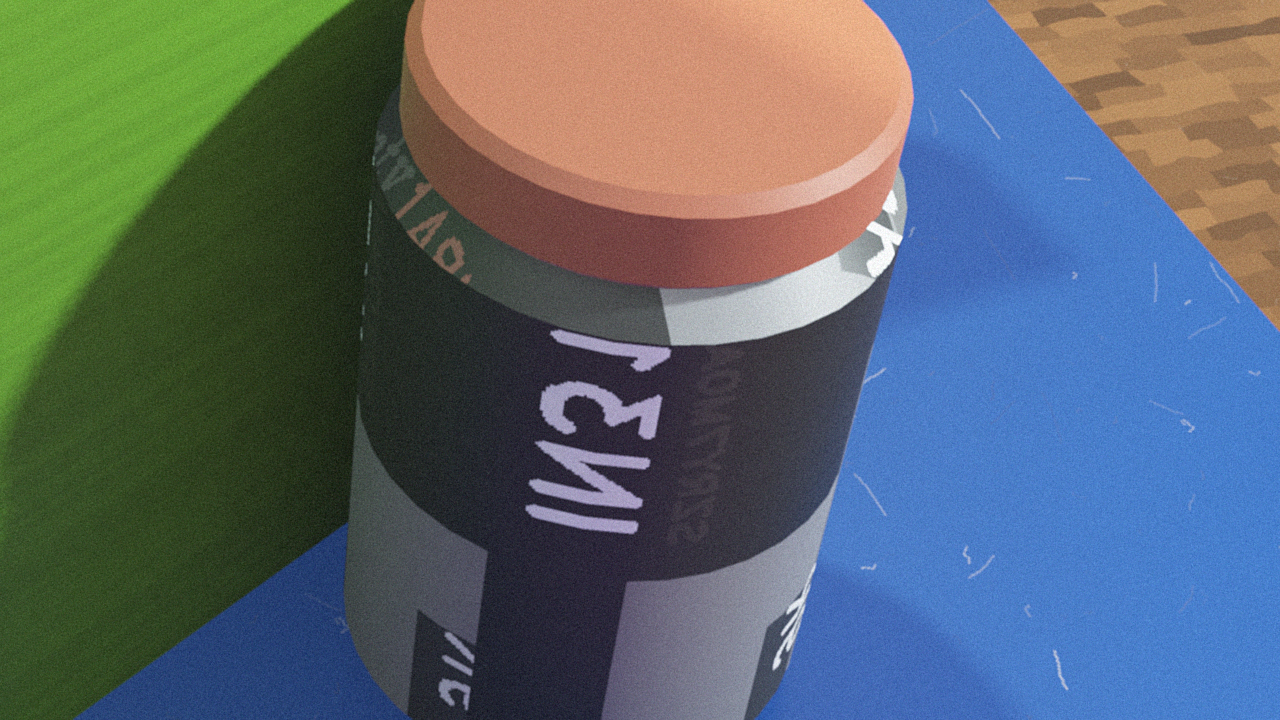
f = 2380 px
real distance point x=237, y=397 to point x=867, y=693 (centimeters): 11
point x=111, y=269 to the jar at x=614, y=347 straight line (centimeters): 7
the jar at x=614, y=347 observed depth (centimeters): 30
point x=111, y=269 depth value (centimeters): 31
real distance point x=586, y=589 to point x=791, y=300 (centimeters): 5
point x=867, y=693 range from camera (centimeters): 38
